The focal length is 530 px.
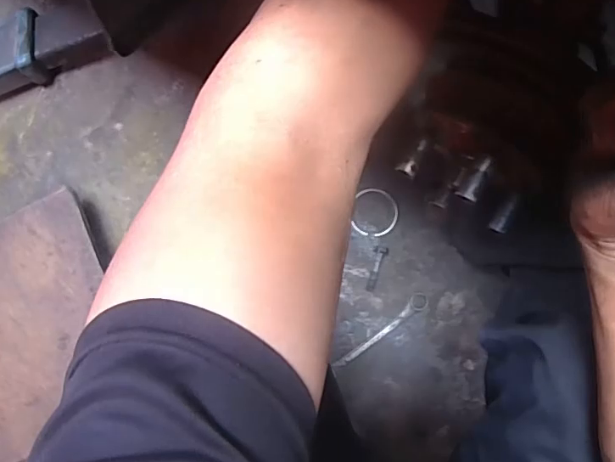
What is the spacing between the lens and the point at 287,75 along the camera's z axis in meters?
0.197

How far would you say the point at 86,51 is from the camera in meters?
0.858

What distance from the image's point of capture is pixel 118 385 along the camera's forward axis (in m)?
0.142

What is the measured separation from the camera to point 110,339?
160mm

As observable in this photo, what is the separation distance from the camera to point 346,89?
211mm

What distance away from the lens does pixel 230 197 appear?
180mm

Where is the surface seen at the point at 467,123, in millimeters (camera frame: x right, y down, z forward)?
(133, -90, 419)

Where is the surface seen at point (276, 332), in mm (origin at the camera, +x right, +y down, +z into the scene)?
(-11, 32, 164)

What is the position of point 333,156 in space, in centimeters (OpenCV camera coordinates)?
(1.1, -3.1, 22.0)

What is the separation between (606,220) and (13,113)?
0.948 meters

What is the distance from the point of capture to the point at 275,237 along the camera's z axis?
0.177 m

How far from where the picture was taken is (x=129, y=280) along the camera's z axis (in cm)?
17.1

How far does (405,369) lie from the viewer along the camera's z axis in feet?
2.623
